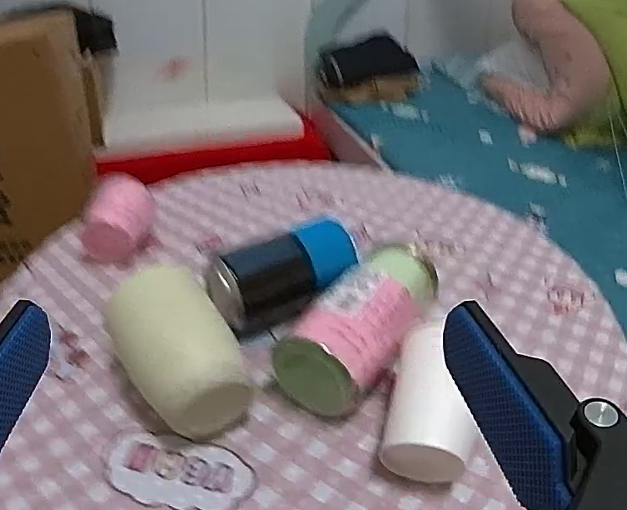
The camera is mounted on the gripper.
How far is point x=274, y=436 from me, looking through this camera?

Roughly 1.1ft.

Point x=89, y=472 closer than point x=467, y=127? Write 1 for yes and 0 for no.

1

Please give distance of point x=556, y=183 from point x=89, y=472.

Roughly 4.1ft.

